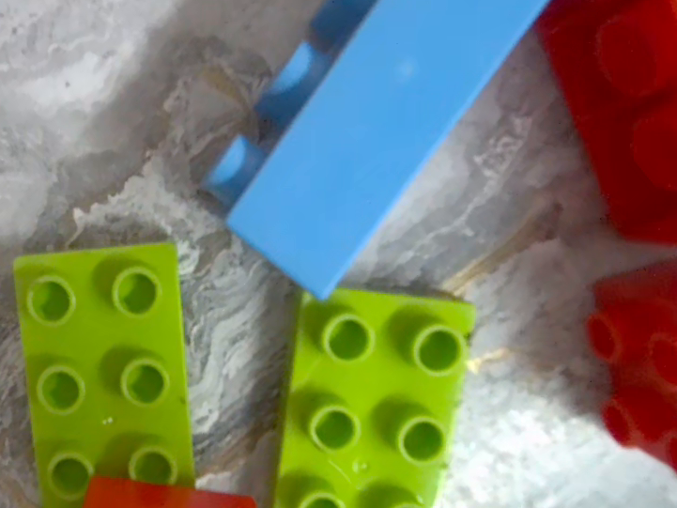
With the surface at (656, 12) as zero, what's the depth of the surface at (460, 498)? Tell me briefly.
Roughly 0.03 m.
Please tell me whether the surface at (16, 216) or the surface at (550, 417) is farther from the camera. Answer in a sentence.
The surface at (550, 417) lies farther out.
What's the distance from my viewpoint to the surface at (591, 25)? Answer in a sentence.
It's 0.13 m away.
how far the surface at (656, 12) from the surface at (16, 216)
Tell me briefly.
approx 0.11 m
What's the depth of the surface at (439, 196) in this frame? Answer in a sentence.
It's about 0.14 m away.
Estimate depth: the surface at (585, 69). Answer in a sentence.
It's roughly 0.13 m from the lens.
